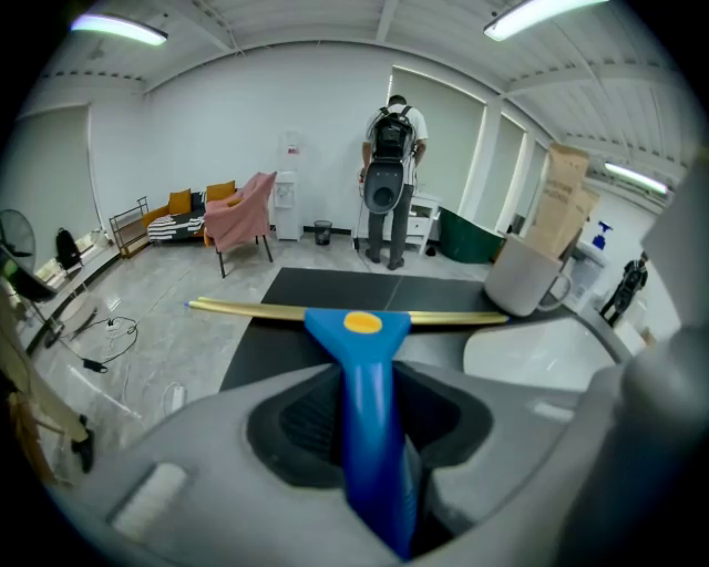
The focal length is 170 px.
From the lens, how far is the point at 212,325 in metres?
0.878

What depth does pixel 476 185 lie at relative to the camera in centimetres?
214.8

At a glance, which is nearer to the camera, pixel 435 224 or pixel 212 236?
pixel 212 236

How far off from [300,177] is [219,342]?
6.759 feet

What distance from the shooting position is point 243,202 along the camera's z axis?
1.145 m

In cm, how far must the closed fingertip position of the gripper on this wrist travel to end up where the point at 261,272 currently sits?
162.7

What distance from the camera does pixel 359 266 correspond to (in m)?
1.750

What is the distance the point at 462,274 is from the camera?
195.5 cm

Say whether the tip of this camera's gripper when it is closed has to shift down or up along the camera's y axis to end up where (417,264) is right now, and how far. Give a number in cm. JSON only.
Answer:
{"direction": "up", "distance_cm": 26.8}

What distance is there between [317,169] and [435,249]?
80.96 inches

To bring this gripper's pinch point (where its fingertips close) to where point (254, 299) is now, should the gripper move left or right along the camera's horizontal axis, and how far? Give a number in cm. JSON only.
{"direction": "left", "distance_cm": 82.7}

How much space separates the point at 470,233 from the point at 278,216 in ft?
8.050

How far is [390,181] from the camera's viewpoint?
3.981 ft

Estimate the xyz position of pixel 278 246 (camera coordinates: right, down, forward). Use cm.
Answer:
(-101.7, -43.3, 189.8)

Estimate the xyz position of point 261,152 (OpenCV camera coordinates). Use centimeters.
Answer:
(-129.8, -168.8, 166.0)

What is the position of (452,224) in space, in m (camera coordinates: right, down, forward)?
(1.193, -0.759, 1.986)

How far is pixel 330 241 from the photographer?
217.3cm

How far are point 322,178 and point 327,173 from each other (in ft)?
0.305

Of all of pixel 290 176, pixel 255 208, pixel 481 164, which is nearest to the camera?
pixel 255 208

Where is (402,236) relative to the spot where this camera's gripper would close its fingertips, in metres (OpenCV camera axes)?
(0.390, -0.496, 1.466)

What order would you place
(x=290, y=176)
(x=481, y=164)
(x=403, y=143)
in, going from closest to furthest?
(x=403, y=143), (x=290, y=176), (x=481, y=164)

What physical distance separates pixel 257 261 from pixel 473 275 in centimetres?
260.5

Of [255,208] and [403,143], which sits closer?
[403,143]

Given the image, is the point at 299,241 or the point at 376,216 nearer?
the point at 376,216

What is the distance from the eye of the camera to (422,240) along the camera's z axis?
2123 mm

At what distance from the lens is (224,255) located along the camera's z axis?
1.580 meters

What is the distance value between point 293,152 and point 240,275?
1.441 metres
